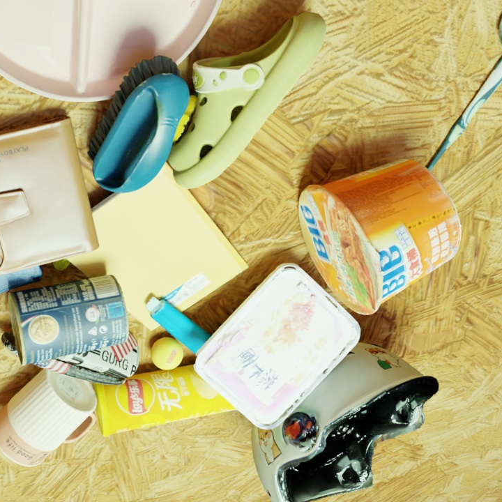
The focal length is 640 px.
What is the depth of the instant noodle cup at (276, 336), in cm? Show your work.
Edges: (328, 292), (226, 399)
True size across the view ≈ 17.9 cm
Size in the image = √((328 - 226)² + (399 - 292)²) = 148 px
Distance = focal length × true size / size in the image = 640 × 17.9 / 148 = 77.4 cm
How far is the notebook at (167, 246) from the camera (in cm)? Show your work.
Edges: (108, 196), (194, 305)
True size across the view ≈ 15.2 cm
Size in the image = √((194 - 108)² + (305 - 196)²) = 139 px
Distance = focal length × true size / size in the image = 640 × 15.2 / 139 = 70.0 cm
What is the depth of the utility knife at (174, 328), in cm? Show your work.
Edges: (148, 300), (203, 344)
True size across the view ≈ 8.6 cm
Size in the image = √((203 - 148)² + (344 - 300)²) = 70 px
Distance = focal length × true size / size in the image = 640 × 8.6 / 70 = 78.6 cm
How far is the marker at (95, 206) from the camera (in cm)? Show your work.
Edges: (106, 190), (57, 269)
True size across the view ≈ 9.7 cm
Size in the image = √((106 - 57)² + (269 - 190)²) = 93 px
Distance = focal length × true size / size in the image = 640 × 9.7 / 93 = 66.8 cm
